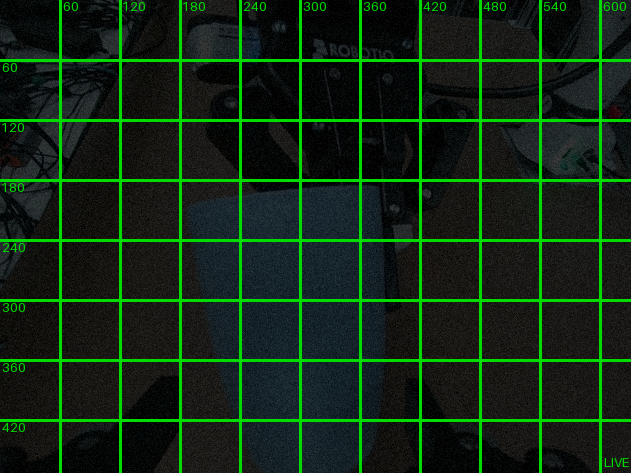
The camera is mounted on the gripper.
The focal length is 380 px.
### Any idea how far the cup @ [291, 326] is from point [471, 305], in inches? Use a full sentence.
The direct distance between the cup @ [291, 326] and point [471, 305] works out to 22.3 in.

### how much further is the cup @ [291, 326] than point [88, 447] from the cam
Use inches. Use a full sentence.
The extra depth of the cup @ [291, 326] over point [88, 447] is 1.2 in.

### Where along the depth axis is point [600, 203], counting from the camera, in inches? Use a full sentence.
The camera is separated from point [600, 203] by 31.7 in.

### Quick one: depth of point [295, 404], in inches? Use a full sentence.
Measured from the camera, point [295, 404] is 5.4 in away.

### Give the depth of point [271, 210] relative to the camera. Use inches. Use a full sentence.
Point [271, 210] lies at roughly 4.9 in from the camera.

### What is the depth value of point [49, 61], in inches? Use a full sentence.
Point [49, 61] is at a depth of 36.2 in.

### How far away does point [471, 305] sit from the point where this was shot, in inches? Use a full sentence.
The depth of point [471, 305] is 24.7 in.

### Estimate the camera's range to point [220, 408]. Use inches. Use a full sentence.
The image puts point [220, 408] at a depth of 19.6 in.

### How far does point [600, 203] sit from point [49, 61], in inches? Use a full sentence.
A straight line from point [49, 61] to point [600, 203] would be 51.5 in long.

